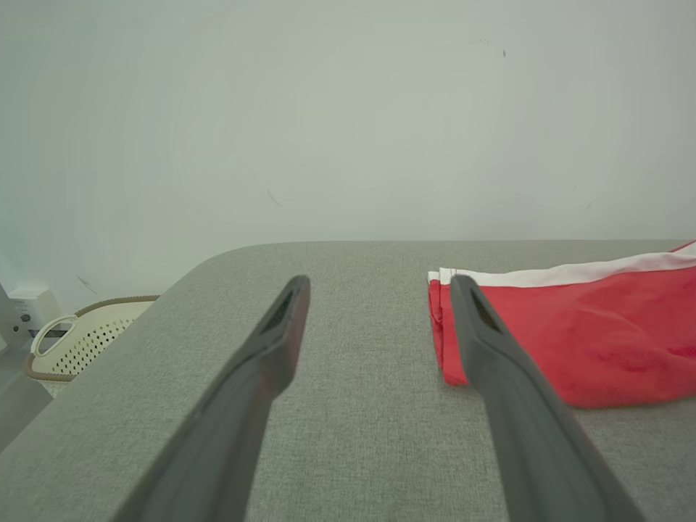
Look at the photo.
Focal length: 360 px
How far into the scene is the point at 73,504, counting from the camera? (Unit: millimetres)
Answer:
206 millimeters
Could you figure out which of the point at 25,154 and the point at 428,243 is farther away?
Answer:
the point at 25,154
How far is the point at 549,294 from me, looking through this camera? (Unit: millimetres)
Answer:
291 millimeters
